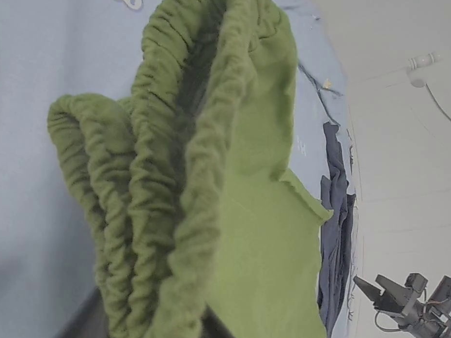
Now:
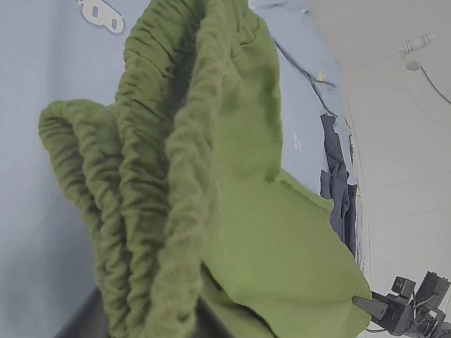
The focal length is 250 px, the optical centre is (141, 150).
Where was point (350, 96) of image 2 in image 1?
[353, 108]
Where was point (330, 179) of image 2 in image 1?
[330, 186]
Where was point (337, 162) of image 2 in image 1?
[338, 170]
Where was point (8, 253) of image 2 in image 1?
[6, 214]
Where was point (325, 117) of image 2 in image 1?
[328, 125]
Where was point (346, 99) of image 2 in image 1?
[349, 110]
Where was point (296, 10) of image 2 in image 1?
[307, 16]
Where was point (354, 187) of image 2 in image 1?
[352, 197]
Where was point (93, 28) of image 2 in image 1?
[112, 0]
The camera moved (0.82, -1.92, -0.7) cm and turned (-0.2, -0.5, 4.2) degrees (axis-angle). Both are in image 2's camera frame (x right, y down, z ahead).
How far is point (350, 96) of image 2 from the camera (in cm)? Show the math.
Match in image 1: (353, 108)
Lens distortion: too large to triangulate
Estimated depth ≈ 98.5 cm
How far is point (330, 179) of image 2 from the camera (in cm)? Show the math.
Match in image 1: (330, 186)
Lens distortion: too large to triangulate
Estimated depth ≈ 52.9 cm
